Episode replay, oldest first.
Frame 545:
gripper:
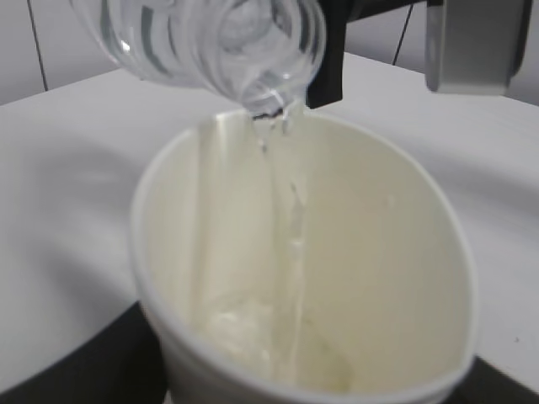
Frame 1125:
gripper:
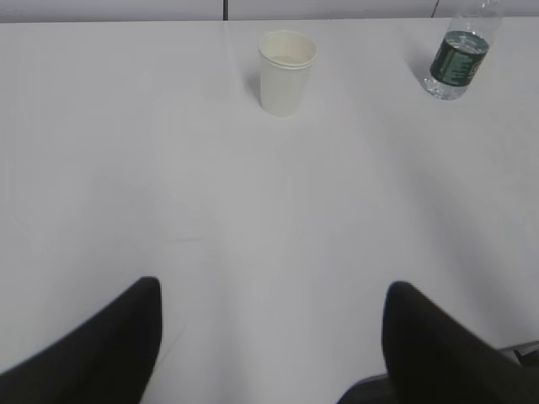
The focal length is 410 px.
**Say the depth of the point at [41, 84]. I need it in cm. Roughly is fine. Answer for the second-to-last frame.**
About 41 cm

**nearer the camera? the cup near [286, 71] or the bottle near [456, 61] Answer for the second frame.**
The cup

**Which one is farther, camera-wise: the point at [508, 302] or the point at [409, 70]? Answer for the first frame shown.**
The point at [409, 70]

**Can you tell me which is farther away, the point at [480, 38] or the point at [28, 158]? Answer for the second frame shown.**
The point at [480, 38]

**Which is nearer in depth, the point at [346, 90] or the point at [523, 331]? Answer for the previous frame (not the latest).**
The point at [523, 331]

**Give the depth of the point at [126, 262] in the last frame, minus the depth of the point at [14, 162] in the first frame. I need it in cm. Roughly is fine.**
8 cm

